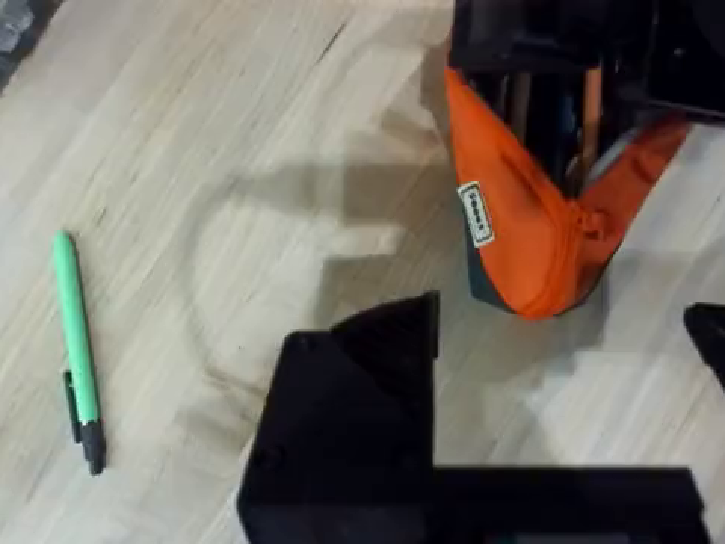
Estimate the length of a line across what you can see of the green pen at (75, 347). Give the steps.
Real span: about 14.6 cm
Edges: (57, 232), (95, 475)
Apparent span = sqrt((95 - 57)^2 + (475 - 232)^2) = 246 px
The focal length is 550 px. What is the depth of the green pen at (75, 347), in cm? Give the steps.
Distance = focal length * real span / apparent span = 550 * 14.6 / 246 = 32.6 cm
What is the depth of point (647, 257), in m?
0.381
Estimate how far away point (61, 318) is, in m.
0.329
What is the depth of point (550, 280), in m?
0.292
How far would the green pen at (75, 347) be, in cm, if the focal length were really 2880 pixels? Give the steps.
Distance = focal length * real span / apparent span = 2880 * 14.6 / 246 = 170.9 cm
